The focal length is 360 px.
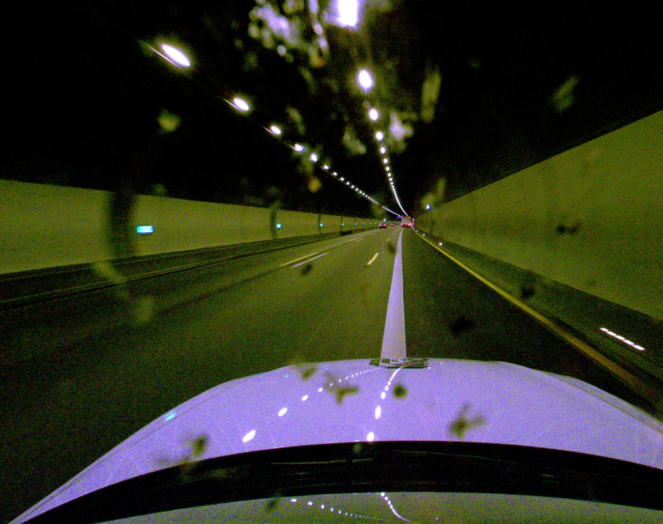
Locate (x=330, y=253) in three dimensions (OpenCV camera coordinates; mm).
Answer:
(72, -442, 18558)

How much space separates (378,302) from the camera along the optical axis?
7036 mm

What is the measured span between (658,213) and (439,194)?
26.0m

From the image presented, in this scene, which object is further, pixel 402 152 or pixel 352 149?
pixel 352 149

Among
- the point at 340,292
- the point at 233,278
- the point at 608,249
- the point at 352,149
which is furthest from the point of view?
the point at 352,149

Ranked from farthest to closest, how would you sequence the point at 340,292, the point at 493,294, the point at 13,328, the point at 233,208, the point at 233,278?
the point at 233,208, the point at 233,278, the point at 340,292, the point at 493,294, the point at 13,328

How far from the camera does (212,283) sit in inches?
398

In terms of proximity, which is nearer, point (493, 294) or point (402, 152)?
point (493, 294)

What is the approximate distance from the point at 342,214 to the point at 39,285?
222 ft

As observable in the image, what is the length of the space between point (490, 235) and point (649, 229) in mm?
9947

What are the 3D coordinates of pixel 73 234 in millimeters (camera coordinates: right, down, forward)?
(-9891, -1190, 16264)

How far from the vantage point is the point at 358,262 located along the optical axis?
1423 centimetres

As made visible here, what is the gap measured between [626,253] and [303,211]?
43555 mm

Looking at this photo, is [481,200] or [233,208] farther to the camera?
[233,208]

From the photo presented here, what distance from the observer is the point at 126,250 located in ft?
61.5

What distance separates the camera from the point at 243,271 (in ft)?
40.1

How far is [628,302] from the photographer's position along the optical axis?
204 inches

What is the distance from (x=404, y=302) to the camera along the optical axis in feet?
23.0

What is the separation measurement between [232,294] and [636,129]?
816 cm

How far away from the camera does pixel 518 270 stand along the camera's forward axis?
389 inches

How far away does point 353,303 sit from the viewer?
7.06 m

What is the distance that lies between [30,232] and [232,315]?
12.0 meters

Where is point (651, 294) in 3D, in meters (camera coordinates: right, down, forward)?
(4.71, 0.51, 4.70)
